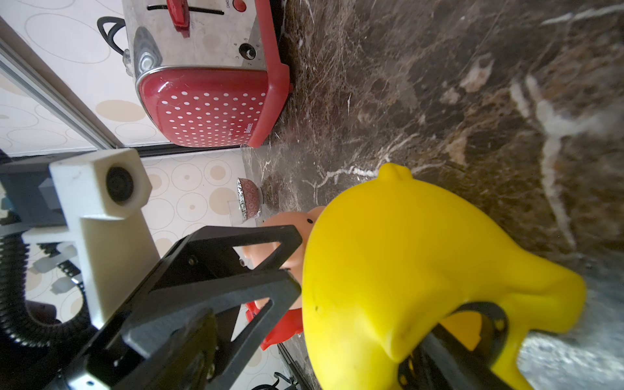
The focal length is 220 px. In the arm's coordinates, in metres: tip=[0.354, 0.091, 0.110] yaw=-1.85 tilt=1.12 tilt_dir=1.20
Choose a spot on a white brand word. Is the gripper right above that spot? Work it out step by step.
White brand word: pixel (248, 129)
Going straight down, the gripper lands at: (312, 318)
Error right in the image ≈ -0.358 m
Error up in the image ≈ 0.035 m
Image right, in the arm's axes = (cos(yaw), sin(yaw)) = (cos(-1.85), sin(-1.85)) = (-0.276, -0.961)
Image up, in the arm's axes = (-sin(yaw), cos(yaw)) = (0.961, -0.276)
Move = error right × image right + error up × image up = -0.358 × (-0.276, -0.961) + 0.035 × (0.961, -0.276) = (0.132, 0.334) m
Target = tip + move = (0.354, 0.091) + (0.132, 0.334) = (0.486, 0.425) m
Distance to move = √(0.132² + 0.334²) = 0.359 m
Lined up (within 0.02 m)? 0.359 ≥ 0.02, so no
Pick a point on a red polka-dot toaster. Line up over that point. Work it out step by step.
Red polka-dot toaster: pixel (209, 108)
Going straight down, the gripper lands at: (312, 318)
Error right in the image ≈ -0.286 m
Error up in the image ≈ 0.072 m
Image right, in the arm's axes = (cos(yaw), sin(yaw)) = (cos(-1.85), sin(-1.85)) = (-0.276, -0.961)
Image up, in the arm's axes = (-sin(yaw), cos(yaw)) = (0.961, -0.276)
Move = error right × image right + error up × image up = -0.286 × (-0.276, -0.961) + 0.072 × (0.961, -0.276) = (0.148, 0.255) m
Target = tip + move = (0.354, 0.091) + (0.148, 0.255) = (0.502, 0.346) m
Distance to move = √(0.148² + 0.255²) = 0.295 m
Lined up already (within 0.02 m)? 0.295 ≥ 0.02, so no
